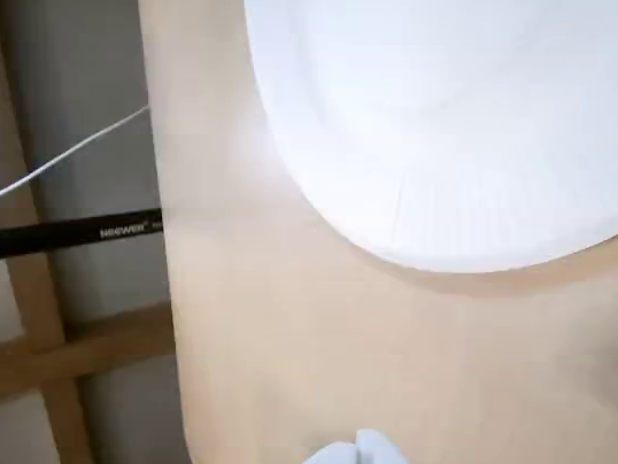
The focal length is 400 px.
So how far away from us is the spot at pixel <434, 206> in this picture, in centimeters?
I'd estimate 12.9 cm.
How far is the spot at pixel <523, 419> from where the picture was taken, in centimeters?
About 12.5 cm.
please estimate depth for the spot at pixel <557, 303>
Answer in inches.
Around 4.5 in.
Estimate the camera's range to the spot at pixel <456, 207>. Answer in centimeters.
The depth is 12.4 cm.
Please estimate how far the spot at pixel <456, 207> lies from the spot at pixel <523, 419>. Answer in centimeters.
About 6.7 cm, straight-line.
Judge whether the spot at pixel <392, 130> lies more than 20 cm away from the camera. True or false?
False.
